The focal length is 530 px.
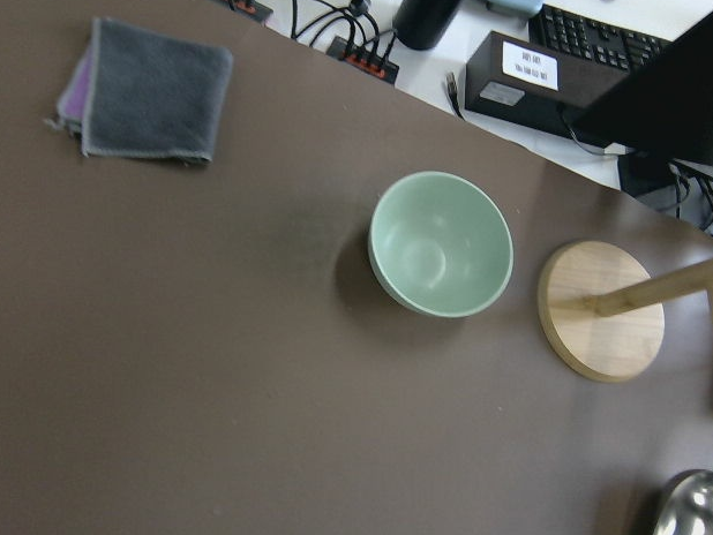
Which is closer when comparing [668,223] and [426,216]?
[426,216]

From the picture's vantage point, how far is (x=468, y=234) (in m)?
0.50

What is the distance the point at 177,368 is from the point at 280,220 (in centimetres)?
15.5

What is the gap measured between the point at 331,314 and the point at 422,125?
0.757 feet

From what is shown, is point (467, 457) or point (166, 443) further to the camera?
point (467, 457)

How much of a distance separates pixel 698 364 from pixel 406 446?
35.3 centimetres

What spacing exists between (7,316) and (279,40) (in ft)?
1.16

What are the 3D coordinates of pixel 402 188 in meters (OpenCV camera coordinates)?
(0.040, -0.070, 0.470)

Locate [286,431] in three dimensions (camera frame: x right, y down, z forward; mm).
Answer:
(-56, 133, 432)

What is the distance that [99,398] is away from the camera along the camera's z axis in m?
0.40

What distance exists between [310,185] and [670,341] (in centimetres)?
42.0

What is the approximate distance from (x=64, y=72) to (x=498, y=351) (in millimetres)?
467

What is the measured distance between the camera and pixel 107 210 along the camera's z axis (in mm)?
443

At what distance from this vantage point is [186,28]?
1.689 ft

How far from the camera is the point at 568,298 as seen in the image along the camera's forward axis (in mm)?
538

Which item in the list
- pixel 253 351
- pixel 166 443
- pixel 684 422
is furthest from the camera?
pixel 684 422

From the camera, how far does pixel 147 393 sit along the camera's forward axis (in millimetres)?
411

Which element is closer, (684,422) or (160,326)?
(160,326)

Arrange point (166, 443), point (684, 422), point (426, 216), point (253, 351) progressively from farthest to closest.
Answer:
point (684, 422)
point (426, 216)
point (253, 351)
point (166, 443)

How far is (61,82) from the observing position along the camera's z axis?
1.523 ft

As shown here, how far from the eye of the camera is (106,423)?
39.7cm

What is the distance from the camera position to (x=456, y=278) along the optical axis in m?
0.50

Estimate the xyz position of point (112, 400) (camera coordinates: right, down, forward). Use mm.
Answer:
(-183, 100, 403)
